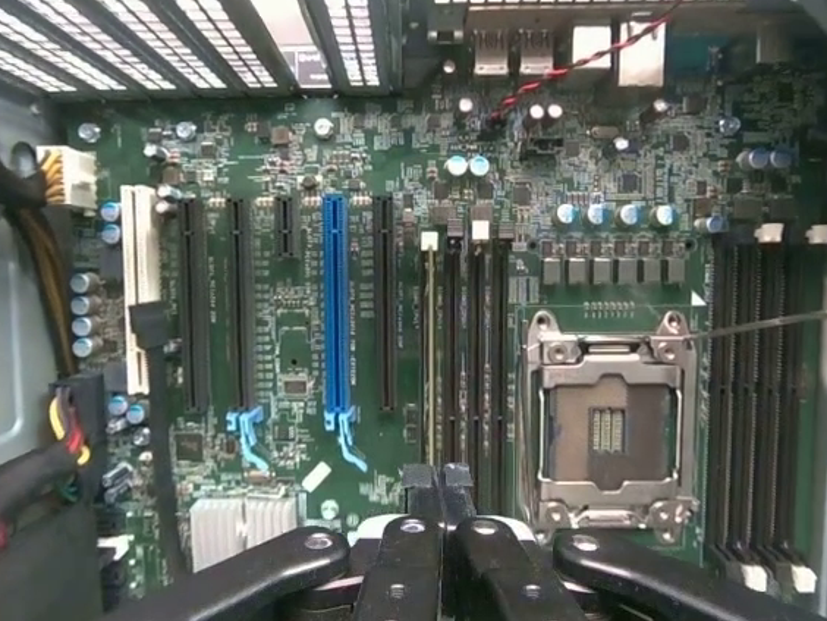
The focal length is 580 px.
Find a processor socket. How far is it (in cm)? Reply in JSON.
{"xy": [607, 414], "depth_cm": 25.2}
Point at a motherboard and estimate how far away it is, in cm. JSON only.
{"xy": [352, 247], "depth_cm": 25.2}
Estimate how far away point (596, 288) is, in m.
0.25
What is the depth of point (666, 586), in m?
0.09
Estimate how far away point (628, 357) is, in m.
0.25
